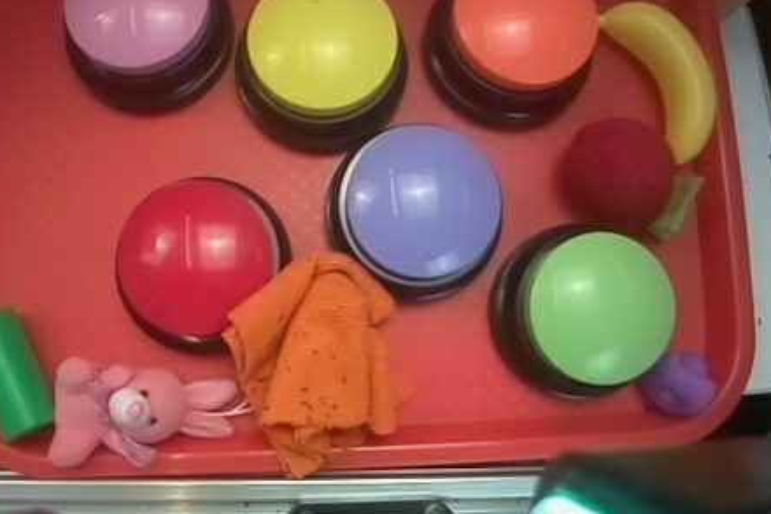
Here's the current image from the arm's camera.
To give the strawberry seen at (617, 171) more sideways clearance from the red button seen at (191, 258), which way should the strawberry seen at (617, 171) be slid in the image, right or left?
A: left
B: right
B
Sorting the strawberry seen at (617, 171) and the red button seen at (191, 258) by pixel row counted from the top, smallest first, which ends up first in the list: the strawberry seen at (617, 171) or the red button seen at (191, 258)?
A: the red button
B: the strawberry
B
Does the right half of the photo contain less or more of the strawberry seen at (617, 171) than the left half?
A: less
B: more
B
